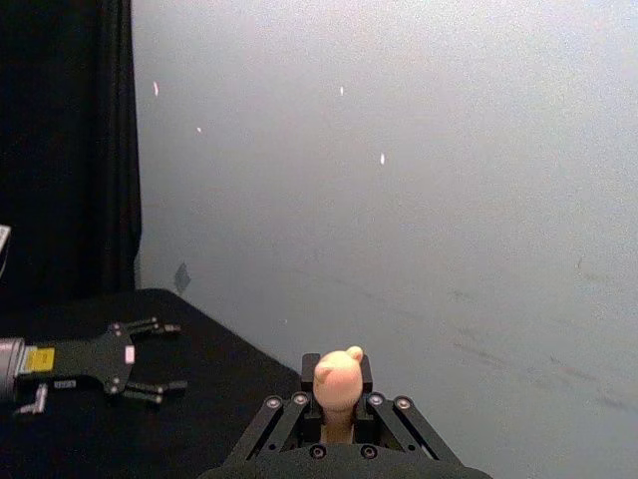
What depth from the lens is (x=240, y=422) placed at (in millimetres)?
519

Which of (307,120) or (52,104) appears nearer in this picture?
(307,120)

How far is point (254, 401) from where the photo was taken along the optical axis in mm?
560

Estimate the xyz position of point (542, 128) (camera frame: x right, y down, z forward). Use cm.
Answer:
(21.8, -10.8, 37.5)

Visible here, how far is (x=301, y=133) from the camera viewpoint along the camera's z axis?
589mm

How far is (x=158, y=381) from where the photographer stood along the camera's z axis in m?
0.59

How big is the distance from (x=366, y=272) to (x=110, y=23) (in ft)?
2.69

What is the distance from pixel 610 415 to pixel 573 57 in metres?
0.33

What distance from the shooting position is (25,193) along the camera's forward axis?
0.84 metres

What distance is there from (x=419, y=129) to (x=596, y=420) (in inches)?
13.73

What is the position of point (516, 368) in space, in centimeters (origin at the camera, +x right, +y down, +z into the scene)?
(21.4, 13.8, 41.7)

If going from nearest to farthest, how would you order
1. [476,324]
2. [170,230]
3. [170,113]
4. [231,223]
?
[476,324]
[231,223]
[170,113]
[170,230]

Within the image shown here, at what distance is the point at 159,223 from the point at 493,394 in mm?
773

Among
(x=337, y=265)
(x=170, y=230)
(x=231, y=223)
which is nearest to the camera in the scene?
(x=337, y=265)

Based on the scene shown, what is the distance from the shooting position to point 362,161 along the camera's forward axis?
52.2 centimetres

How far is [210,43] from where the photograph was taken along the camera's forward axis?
2.343 ft

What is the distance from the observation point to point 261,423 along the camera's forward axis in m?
0.12

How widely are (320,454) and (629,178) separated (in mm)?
375

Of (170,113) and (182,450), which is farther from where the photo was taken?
(170,113)

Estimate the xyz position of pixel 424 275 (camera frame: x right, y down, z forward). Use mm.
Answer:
(131, 44, 479)

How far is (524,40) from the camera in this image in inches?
14.81

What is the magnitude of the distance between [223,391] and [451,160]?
1.469 feet
